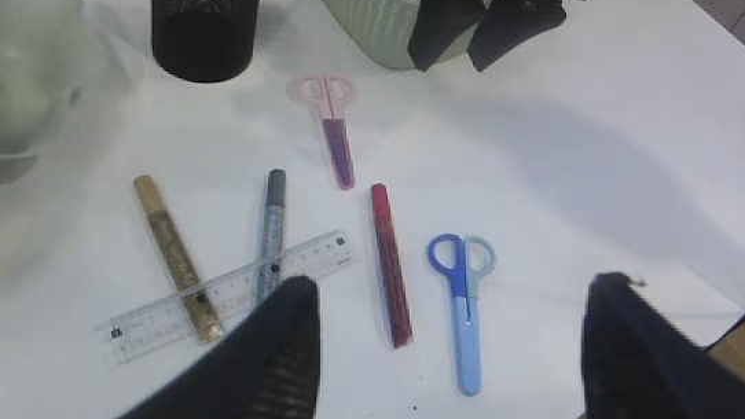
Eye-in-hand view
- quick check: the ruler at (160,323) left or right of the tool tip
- Left, that's it.
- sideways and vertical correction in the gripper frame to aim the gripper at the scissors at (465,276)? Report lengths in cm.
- You'd move 1.3 cm to the right and 19.7 cm down.
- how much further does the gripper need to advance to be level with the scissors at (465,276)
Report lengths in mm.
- 329 mm along the approach axis.
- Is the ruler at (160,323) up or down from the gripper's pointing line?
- In the gripper's frame, pointing straight at the ruler at (160,323) requires the gripper to move down.
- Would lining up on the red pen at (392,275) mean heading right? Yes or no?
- no
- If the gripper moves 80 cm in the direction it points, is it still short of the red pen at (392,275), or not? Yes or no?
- no
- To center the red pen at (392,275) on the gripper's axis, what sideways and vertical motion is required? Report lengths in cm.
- The in-plane displacement from the gripper axis to the red pen at (392,275) amounts to 3.9 cm to the left and 18.6 cm down.
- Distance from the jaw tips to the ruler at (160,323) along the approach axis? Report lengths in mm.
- Around 245 mm to go.
